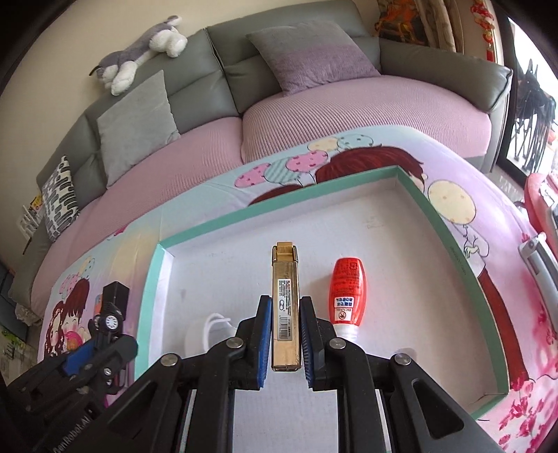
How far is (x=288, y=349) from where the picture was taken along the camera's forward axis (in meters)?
0.10

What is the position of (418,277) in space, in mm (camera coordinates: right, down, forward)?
(109, 25, 147)

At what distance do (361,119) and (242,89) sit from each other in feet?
1.95

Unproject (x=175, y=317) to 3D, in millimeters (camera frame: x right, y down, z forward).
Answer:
(-112, 75, 196)

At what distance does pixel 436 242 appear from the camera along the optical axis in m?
0.15

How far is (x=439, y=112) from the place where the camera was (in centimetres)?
35.4

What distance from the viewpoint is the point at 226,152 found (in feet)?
1.54

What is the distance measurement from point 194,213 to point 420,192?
0.29 meters

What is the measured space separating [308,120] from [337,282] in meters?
0.40

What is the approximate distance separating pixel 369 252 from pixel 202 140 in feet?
1.92

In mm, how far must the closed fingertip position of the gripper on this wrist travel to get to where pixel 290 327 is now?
24

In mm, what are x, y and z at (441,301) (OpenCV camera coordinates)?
(123, 43, 129)

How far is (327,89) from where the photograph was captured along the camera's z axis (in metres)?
0.53

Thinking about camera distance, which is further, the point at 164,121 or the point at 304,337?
the point at 164,121

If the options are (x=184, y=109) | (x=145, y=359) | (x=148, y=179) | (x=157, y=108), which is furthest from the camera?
(x=184, y=109)

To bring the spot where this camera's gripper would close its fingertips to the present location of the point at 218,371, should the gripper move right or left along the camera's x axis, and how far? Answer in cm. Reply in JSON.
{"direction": "left", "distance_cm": 2.3}

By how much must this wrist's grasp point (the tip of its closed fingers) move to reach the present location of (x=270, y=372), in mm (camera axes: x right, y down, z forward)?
(-10, 59, 13)

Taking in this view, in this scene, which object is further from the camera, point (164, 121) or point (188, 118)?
point (188, 118)

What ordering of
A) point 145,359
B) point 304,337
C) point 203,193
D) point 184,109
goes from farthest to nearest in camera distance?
point 184,109
point 203,193
point 145,359
point 304,337

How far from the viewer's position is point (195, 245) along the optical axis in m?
0.24

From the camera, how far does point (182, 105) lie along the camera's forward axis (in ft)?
2.22

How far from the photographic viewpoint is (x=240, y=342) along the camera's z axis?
0.259 ft

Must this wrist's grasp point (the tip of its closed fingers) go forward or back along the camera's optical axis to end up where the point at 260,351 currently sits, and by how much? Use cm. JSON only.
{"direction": "back", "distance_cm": 5.3}

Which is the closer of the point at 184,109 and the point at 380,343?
the point at 380,343

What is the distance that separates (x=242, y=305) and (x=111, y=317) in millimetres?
112

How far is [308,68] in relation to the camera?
54.5cm

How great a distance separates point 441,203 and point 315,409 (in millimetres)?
219
